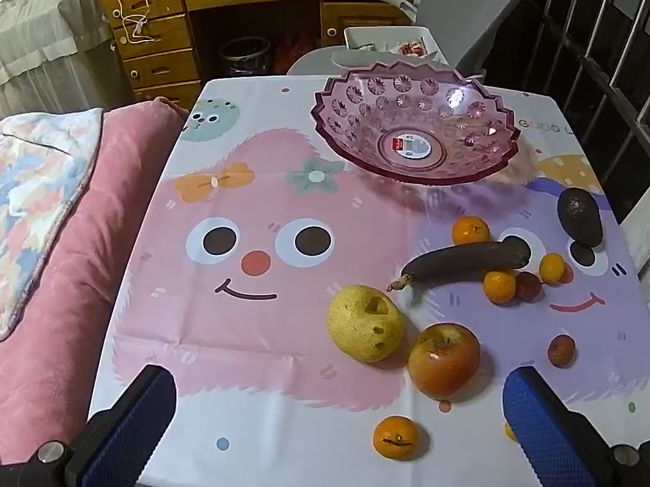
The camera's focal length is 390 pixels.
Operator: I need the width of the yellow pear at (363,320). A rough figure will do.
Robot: Around 7 cm.
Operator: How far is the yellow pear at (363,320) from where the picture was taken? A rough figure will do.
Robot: Around 34 cm.
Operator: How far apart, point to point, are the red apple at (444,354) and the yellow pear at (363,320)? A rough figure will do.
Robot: Around 8 cm.
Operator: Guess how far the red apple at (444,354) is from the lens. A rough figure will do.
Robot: Around 32 cm.
